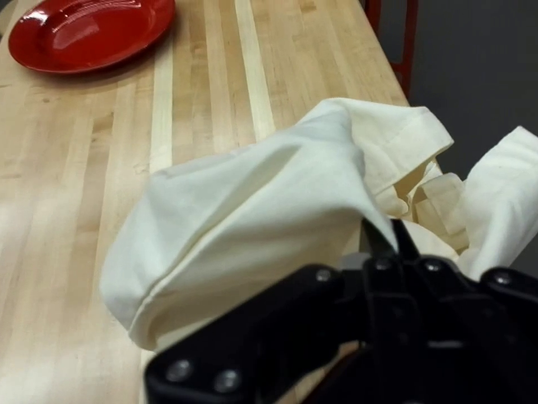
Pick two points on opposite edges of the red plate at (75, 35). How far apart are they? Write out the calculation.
Physical span ≈ 24.2 cm
Opposite edges: (9, 36), (159, 36)
Span in pixels = 159 - 9 = 150 px
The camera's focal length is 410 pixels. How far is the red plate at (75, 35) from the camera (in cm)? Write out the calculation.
Distance = focal length · physical span / span in pixels = 410 · 24.2 / 150 = 66.1 cm
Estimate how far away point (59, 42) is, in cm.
67.3
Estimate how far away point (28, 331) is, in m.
0.395
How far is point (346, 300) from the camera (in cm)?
12.0
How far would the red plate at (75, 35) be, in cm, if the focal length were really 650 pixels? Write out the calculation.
Distance = focal length · physical span / span in pixels = 650 · 24.2 / 150 = 104.9 cm
